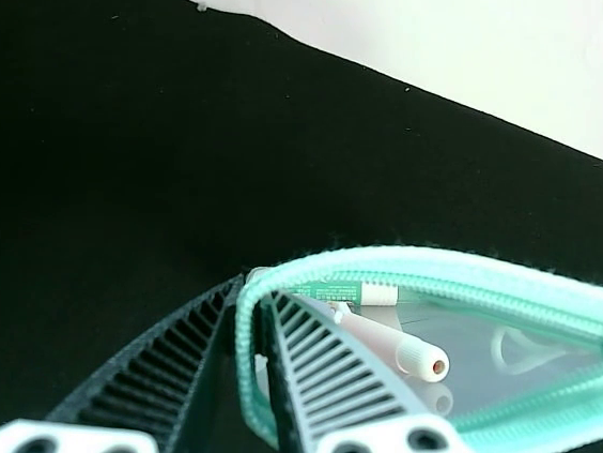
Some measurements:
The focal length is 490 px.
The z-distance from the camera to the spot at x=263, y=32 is 31.5 cm.
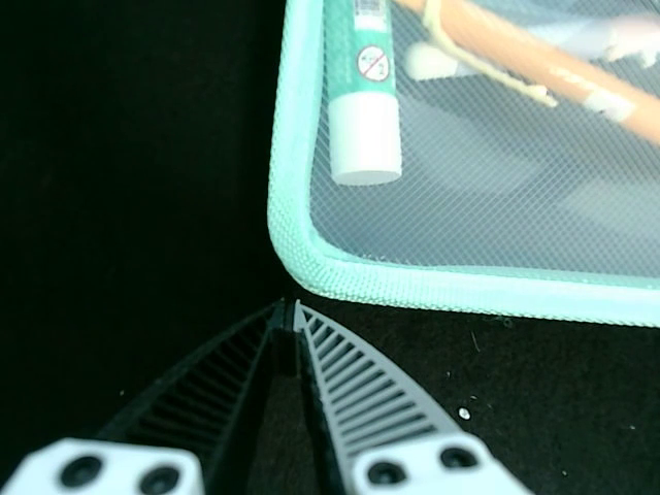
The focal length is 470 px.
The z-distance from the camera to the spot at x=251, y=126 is 16.0 cm.
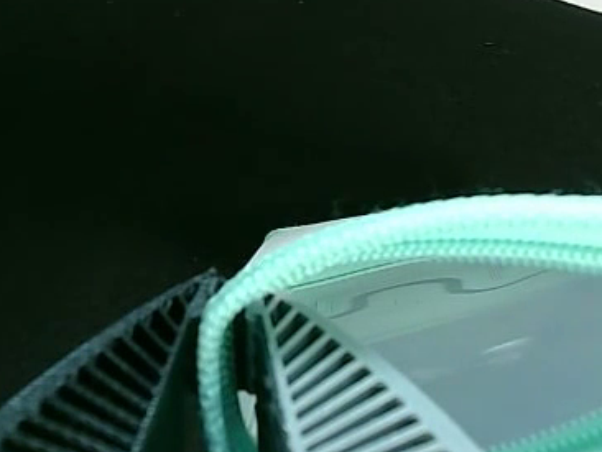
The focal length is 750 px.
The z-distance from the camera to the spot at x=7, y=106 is 25.2 cm.
